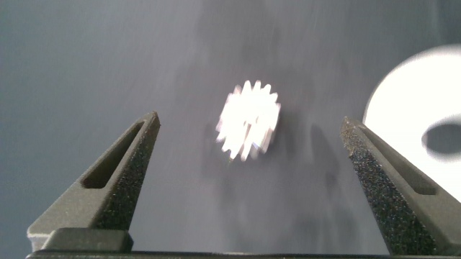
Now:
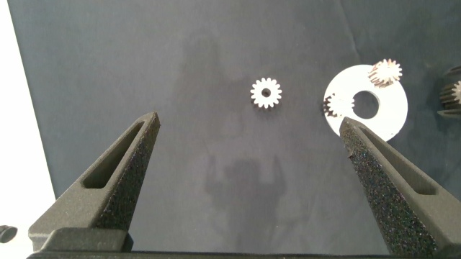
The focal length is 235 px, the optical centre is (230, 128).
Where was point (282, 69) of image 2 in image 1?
[284, 71]
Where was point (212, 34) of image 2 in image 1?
[161, 10]
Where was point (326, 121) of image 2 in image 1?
hidden
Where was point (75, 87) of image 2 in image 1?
out of view
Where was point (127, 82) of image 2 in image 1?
[34, 97]
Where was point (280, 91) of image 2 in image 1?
[277, 116]
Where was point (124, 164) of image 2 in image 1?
on the gripper
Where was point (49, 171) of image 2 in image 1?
out of view
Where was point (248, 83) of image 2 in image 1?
[222, 97]
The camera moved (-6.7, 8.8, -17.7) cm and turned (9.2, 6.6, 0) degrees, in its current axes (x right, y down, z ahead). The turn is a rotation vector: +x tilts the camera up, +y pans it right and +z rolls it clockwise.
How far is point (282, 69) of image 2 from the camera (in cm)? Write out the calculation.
Same point in image 1: (284, 71)
Lens distortion: small
Corrected for the turn = (284, 71) rotated by (-9.2, -6.6, 0) degrees = (255, 111)
Disparity in y = 111 − 69 = 42 px
Pixels from centre = 111 − 128 = -17 px
Depth = (focal length × move down − pixels from centre × move ahead) ÷ disparity = (235 × 8.8 − (-17) × (-17.7)) ÷ 42 = (2068 − 300.9) ÷ 42 = 1767.1 ÷ 42 = 42.1 cm
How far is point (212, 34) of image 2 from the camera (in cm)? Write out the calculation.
Same point in image 1: (161, 10)
Lens distortion: small
Corrected for the turn = (161, 10) rotated by (-9.2, -6.6, 0) degrees = (136, 50)
Disparity in x = 136 − 212 = -76 px
Pixels from centre = 136 − 230 = -94 px
Depth = (focal length × move right − pixels from centre × move ahead) ÷ disparity = (235 × (-6.7) − (-94) × (-17.7)) ÷ (-76) = (-1574.5 − 1663.8) ÷ (-76) = -3238.3 ÷ (-76) = 42.6 cm
